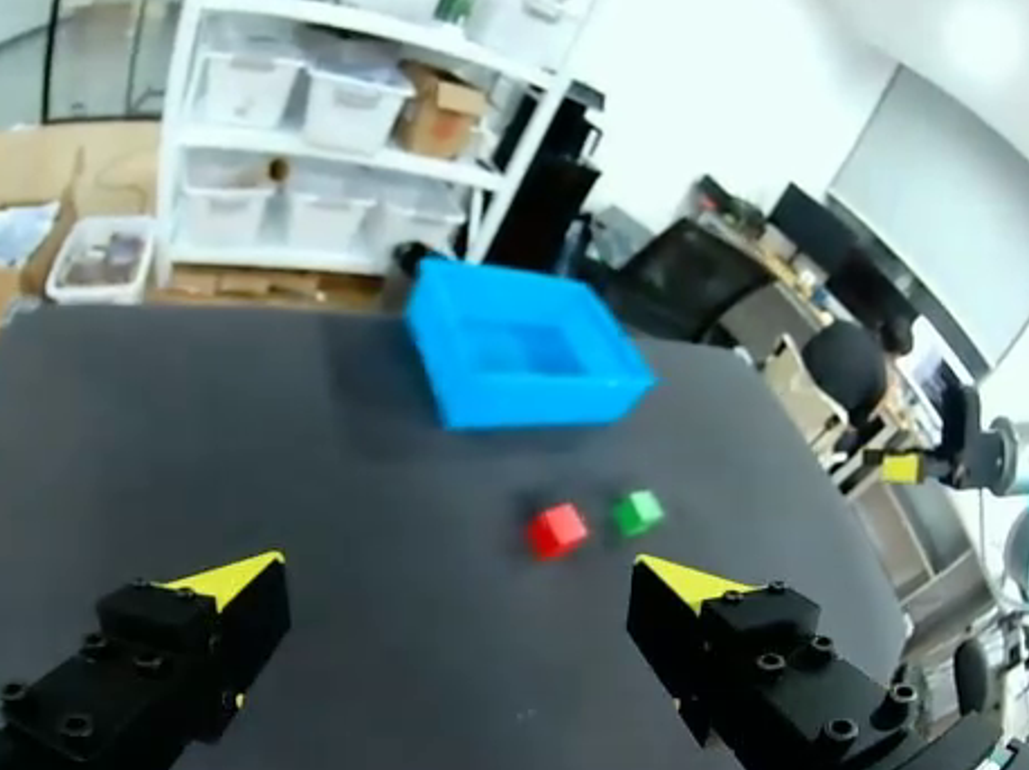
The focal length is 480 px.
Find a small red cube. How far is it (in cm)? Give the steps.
Location: (560, 528)
Edge pixels: (532, 545), (580, 516)
Size in the image = √((580 - 532)² + (545 - 516)²) = 56 px
Physical size ≈ 4.5 cm
Depth = focal length × physical size / size in the image = 480 × 4.5 / 56 = 38.6 cm
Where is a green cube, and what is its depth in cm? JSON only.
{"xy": [641, 512], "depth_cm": 39.7}
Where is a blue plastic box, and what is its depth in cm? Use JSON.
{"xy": [524, 349], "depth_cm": 54.8}
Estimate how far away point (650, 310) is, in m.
1.435
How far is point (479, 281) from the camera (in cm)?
50.6
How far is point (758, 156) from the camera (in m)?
2.232
